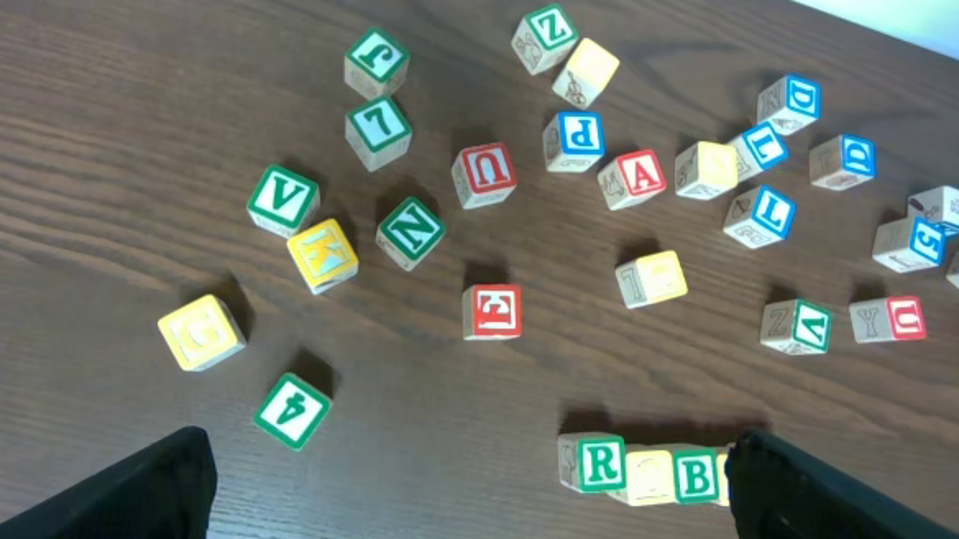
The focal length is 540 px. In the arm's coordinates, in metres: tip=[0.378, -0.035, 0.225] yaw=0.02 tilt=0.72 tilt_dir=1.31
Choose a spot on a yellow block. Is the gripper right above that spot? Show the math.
Yellow block: pixel (197, 327)
Going straight down, the gripper lands at: (370, 414)
Offset right in the picture ≈ -0.092 m
Offset up in the picture ≈ 0.044 m
Picture right, in the arm's axes = (cos(yaw), sin(yaw)) = (cos(0.02), sin(0.02)) = (1.000, 0.020)
Picture up, in the arm's axes = (-sin(yaw), cos(yaw)) = (-0.020, 1.000)
Move = offset right * picture right + offset up * picture up = -0.092 * (1.000, 0.020) + 0.044 * (-0.020, 1.000) = (-0.093, 0.042) m
Target = tip + move = (0.378, -0.035) + (-0.093, 0.042) = (0.285, 0.007) m
Length of the move = sqrt((-0.093)^2 + 0.042^2) = 0.102 m
Lined up (within 0.02 m)? 0.102 >= 0.02, so no
